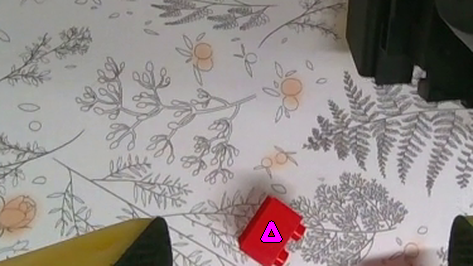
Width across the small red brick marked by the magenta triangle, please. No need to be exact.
23 millimetres.
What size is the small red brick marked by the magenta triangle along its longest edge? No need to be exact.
32 millimetres.
